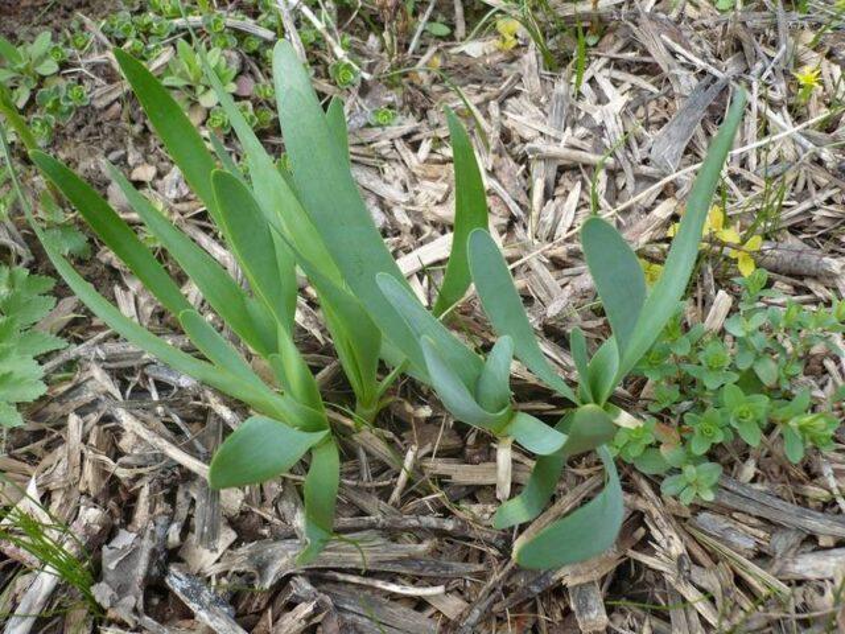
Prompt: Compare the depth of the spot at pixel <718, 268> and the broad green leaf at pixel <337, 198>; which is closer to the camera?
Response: the broad green leaf at pixel <337, 198>

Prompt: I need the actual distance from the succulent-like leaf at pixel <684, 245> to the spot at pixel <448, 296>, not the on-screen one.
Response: 0.149 metres

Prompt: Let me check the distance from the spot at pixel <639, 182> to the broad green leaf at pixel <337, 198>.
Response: 0.258 metres

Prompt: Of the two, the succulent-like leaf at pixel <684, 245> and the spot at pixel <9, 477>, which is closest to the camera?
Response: the succulent-like leaf at pixel <684, 245>

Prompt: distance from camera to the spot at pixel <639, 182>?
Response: 0.808 metres

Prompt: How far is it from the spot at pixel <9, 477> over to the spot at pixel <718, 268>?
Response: 0.444 metres

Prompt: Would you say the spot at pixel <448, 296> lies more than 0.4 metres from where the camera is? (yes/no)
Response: yes

